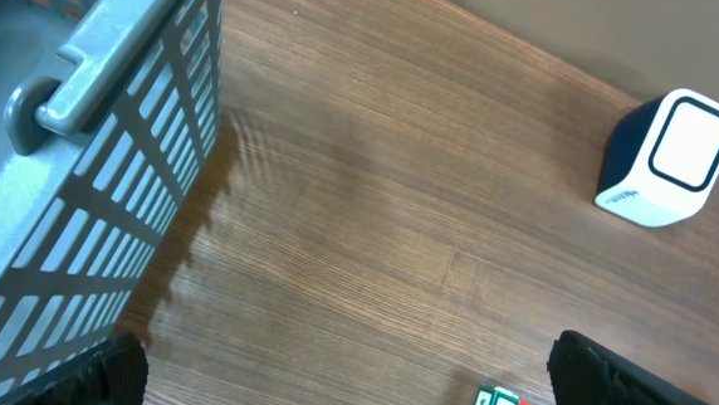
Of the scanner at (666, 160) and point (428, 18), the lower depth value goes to the scanner at (666, 160).
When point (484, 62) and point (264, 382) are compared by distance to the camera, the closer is point (264, 382).
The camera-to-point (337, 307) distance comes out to 38 cm.
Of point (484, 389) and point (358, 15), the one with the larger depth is point (358, 15).
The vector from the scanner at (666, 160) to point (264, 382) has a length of 44 cm.
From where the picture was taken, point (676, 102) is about 41 cm away.
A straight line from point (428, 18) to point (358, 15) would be 8 cm long.
